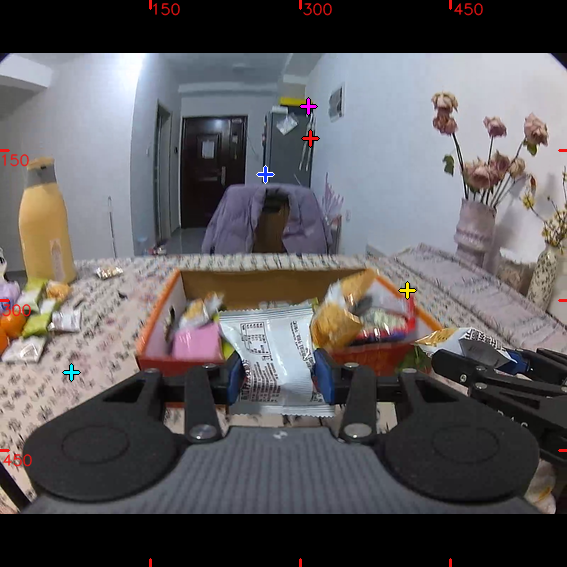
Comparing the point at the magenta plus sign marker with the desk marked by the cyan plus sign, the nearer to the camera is the desk marked by the cyan plus sign.
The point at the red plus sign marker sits 2.76 metres from the camera.
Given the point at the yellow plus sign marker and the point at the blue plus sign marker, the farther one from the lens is the point at the blue plus sign marker.
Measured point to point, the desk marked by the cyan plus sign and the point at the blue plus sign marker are 3.07 metres apart.
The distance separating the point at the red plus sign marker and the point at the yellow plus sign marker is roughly 2.84 metres.
